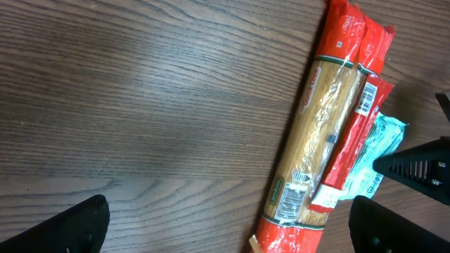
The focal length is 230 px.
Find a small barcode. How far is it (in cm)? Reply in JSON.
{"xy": [369, 92], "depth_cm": 23.5}
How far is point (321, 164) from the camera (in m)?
0.244
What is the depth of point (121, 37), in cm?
18.0
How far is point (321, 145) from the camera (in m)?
0.240
